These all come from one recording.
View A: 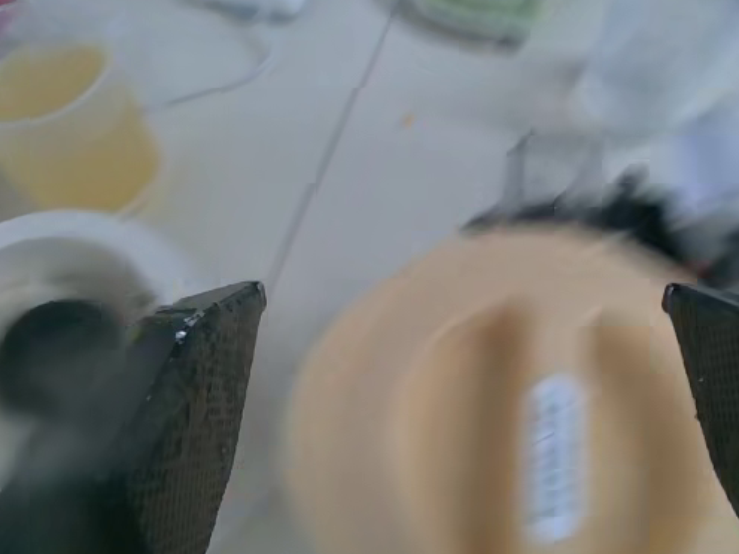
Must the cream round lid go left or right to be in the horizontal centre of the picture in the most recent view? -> Left
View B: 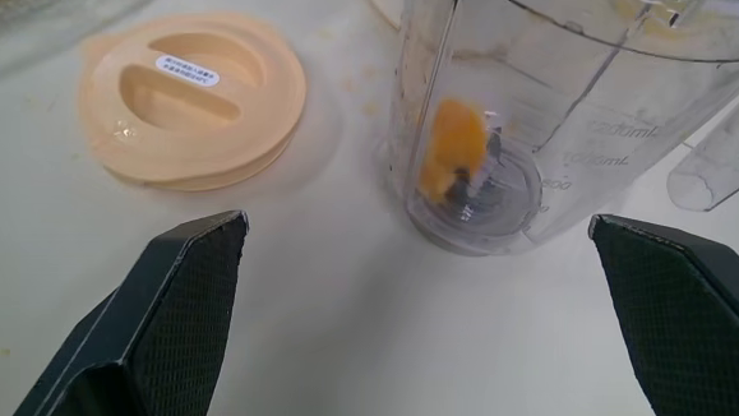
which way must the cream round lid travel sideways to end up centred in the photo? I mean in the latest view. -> Right
